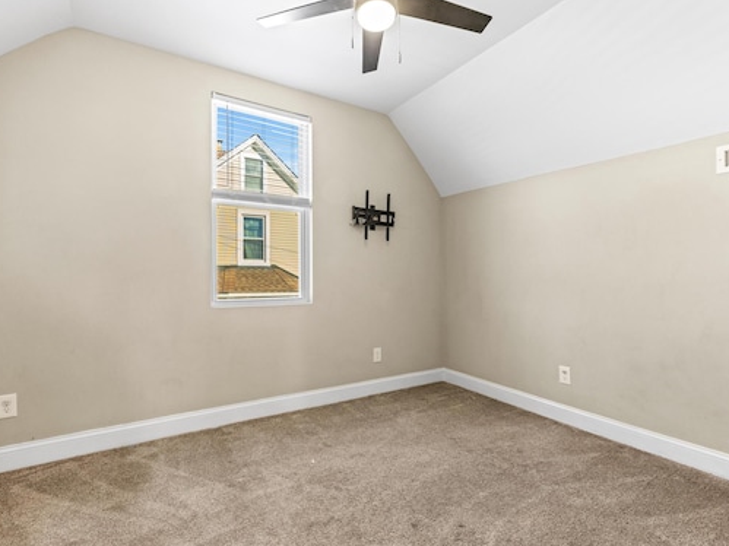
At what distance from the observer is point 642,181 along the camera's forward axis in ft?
8.41

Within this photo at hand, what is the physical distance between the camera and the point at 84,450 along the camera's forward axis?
2304mm

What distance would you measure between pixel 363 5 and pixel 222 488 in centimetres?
237

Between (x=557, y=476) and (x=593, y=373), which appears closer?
(x=557, y=476)

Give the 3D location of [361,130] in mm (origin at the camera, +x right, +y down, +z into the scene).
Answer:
(-33, -1258, 3550)

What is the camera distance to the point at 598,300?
2796 mm

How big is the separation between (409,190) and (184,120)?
6.66 feet

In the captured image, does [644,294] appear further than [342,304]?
No

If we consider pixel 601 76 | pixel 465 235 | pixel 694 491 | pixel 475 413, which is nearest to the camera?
pixel 694 491

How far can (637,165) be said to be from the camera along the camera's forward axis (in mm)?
2586

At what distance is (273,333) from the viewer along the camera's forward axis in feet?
10.0

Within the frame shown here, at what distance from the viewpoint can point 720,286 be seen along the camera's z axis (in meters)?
2.23

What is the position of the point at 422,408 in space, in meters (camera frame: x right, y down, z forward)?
(0.47, 1.11, 3.22)

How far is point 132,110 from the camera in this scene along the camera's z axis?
253 cm

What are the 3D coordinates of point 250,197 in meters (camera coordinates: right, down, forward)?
(-0.86, -0.56, 2.98)

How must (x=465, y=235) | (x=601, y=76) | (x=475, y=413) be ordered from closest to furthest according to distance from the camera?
(x=601, y=76) < (x=475, y=413) < (x=465, y=235)

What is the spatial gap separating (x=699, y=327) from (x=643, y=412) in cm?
63

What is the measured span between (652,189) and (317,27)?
7.44ft

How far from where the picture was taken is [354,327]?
11.4 ft

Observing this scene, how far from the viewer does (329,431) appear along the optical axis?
8.98 feet

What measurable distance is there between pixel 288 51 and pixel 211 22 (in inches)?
19.8

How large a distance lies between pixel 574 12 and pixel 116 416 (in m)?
3.55

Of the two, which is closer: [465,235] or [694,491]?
[694,491]
